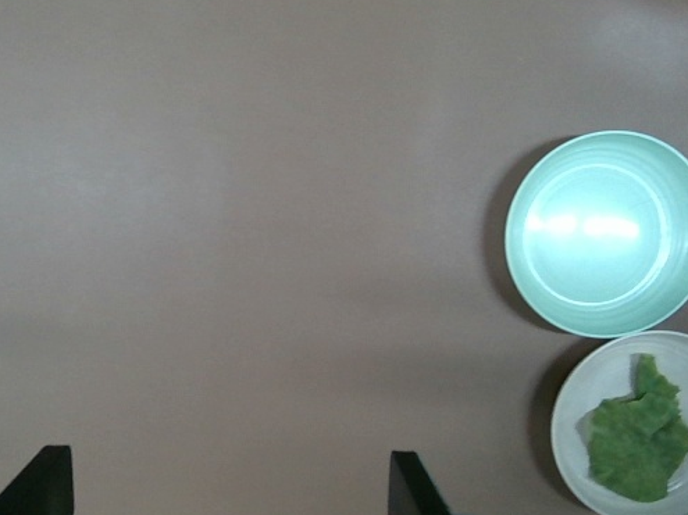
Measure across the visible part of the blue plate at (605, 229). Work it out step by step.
Actual size ~ 19.8 cm
Edge pixels: (605, 132), (605, 336)
Size in pixels = 336 - 132 = 204 px
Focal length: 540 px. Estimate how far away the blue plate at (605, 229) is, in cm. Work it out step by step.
Distance from the camera = focal length * actual size / size in pixels = 540 * 19.8 / 204 = 52.4 cm
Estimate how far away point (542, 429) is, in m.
0.553
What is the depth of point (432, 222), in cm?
53.7
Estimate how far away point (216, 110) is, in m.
0.531
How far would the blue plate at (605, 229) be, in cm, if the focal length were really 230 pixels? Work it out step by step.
Distance from the camera = focal length * actual size / size in pixels = 230 * 19.8 / 204 = 22.3 cm
